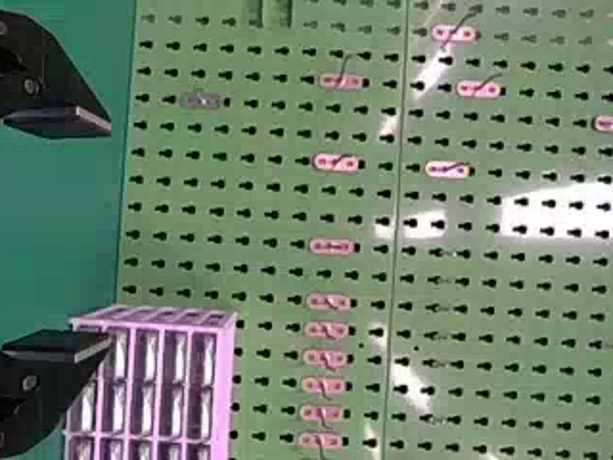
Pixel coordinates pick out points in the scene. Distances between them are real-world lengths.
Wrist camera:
[request] Quick check: how far is the spot at pixel (259,317) from the spot at pixel (135,275)?
[reply] 23.8cm
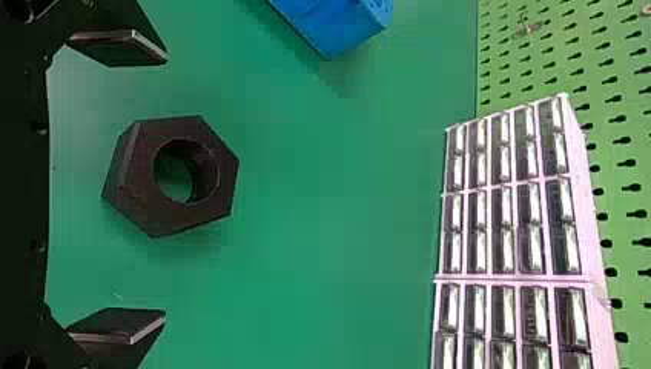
[request] Quick check: how far is the spot at pixel (462,317) from the spot at pixel (627,171)?
[reply] 40.6cm
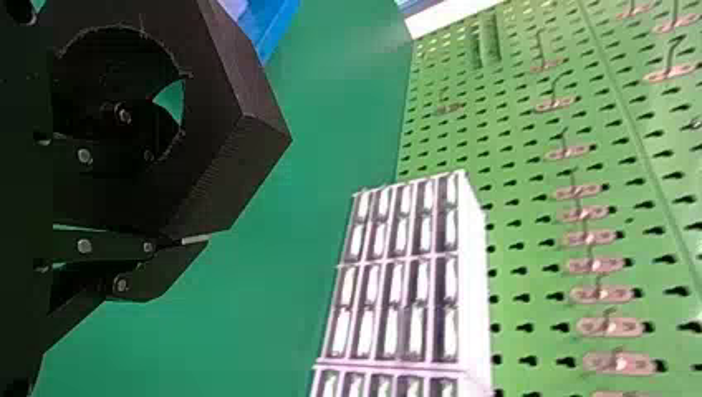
[request] Quick check: how far is the spot at pixel (595,286) from the spot at pixel (370,255)?
[reply] 35.4cm
